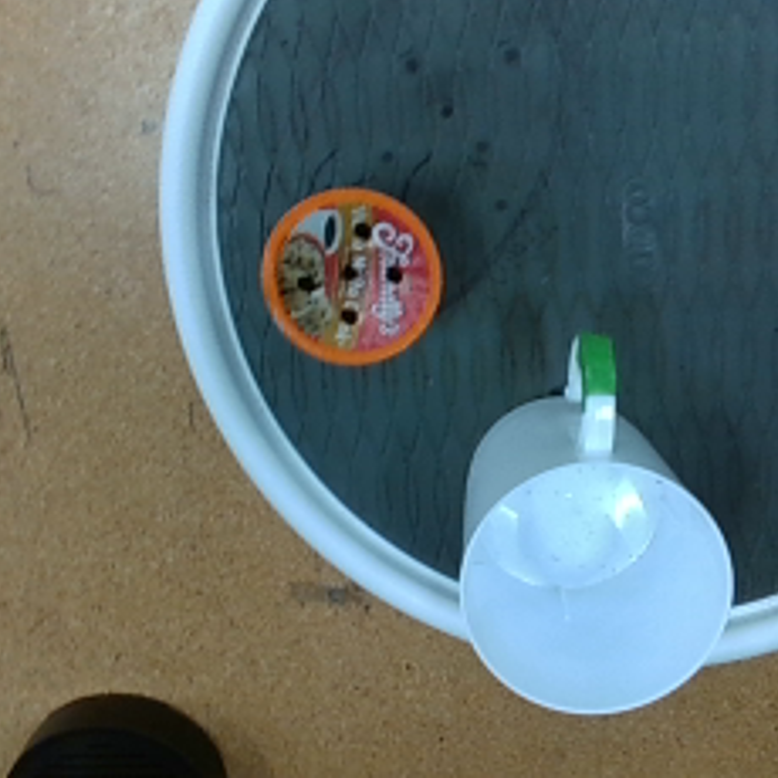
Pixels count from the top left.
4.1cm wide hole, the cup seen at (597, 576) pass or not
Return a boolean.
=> false
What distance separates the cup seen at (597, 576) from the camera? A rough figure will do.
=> 35cm from the camera.
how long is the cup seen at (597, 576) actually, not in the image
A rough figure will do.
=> 10cm.
